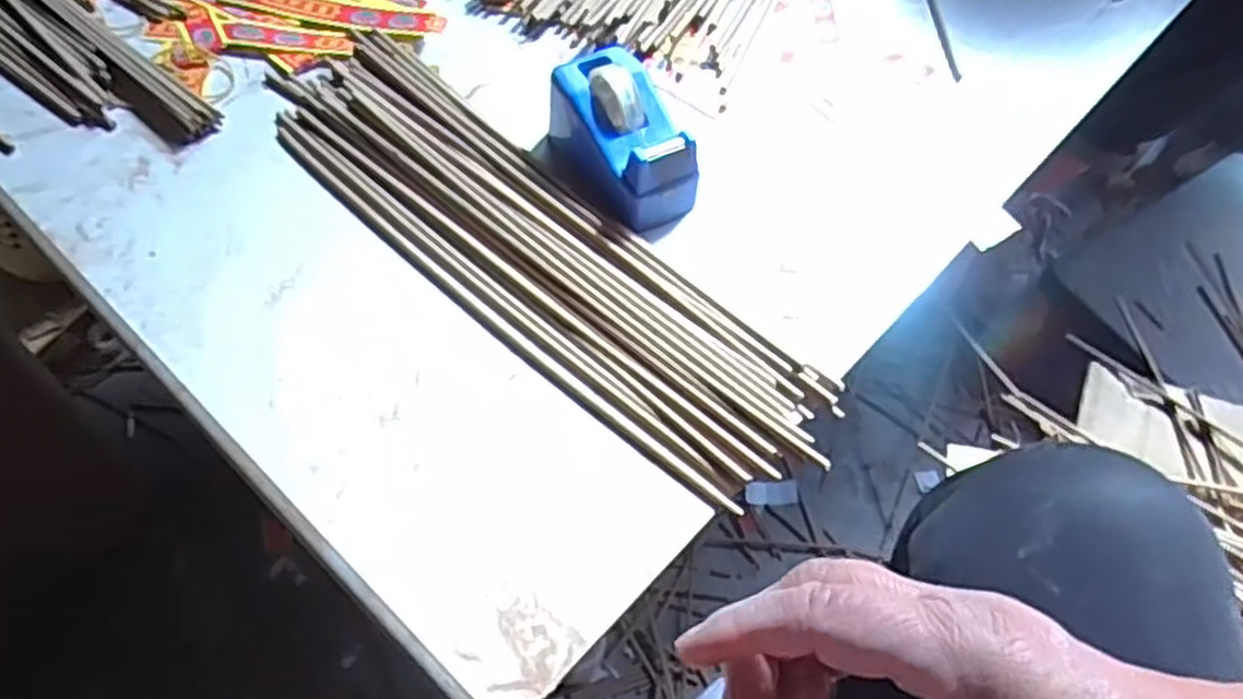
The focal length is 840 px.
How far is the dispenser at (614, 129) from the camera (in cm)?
48.6
